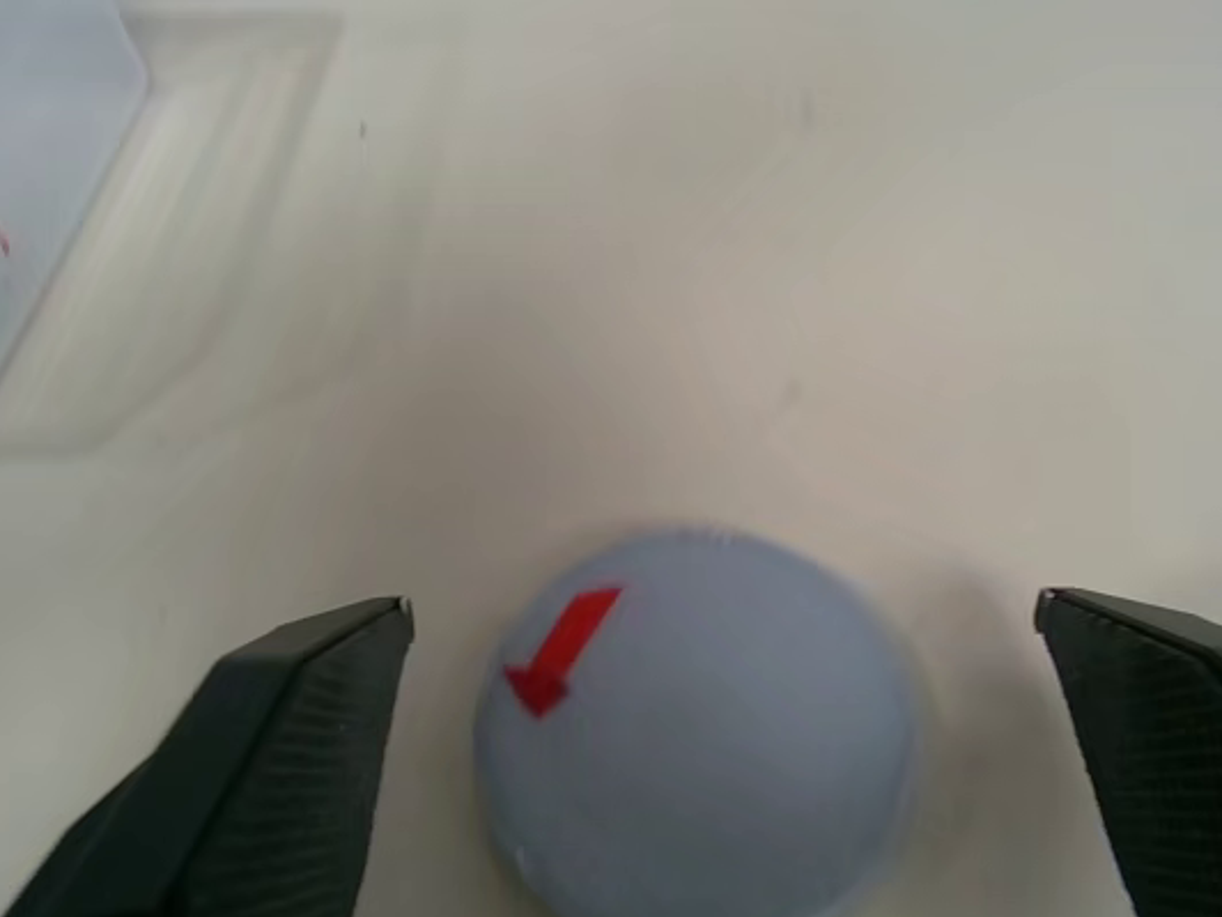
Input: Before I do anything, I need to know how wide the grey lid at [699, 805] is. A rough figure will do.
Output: 49 millimeters
